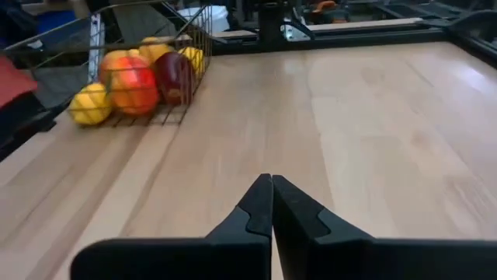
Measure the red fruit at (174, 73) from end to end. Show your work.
Physical span ≈ 8.2 cm
Edge pixels: (172, 52), (179, 104)
Span in pixels = √((179 - 172)² + (104 - 52)²) = 52 px
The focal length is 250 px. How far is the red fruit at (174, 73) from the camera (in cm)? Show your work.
Distance from the camera = focal length × physical span / span in pixels = 250 × 8.2 / 52 = 39.4 cm
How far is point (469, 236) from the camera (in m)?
0.198
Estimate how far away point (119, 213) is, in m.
0.250
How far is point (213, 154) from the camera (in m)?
0.310
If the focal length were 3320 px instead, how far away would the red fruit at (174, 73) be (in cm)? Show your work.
Distance from the camera = focal length × physical span / span in pixels = 3320 × 8.2 / 52 = 523.5 cm
